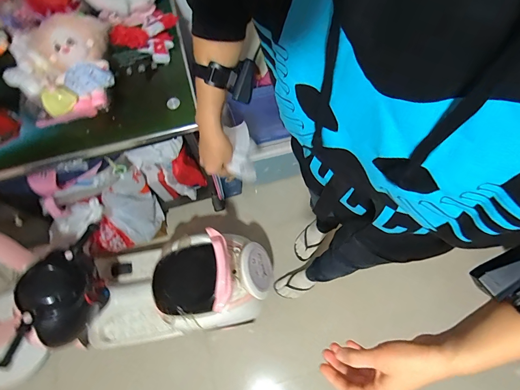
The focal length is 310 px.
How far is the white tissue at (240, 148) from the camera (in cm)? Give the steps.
Edge pixels: (242, 121), (247, 182)
Physical size ≈ 13.5 cm
Size in the image = √((247 - 242)² + (182 - 121)²) = 61 px
Distance from the camera = focal length × physical size / size in the image = 310 × 13.5 / 61 = 68.6 cm
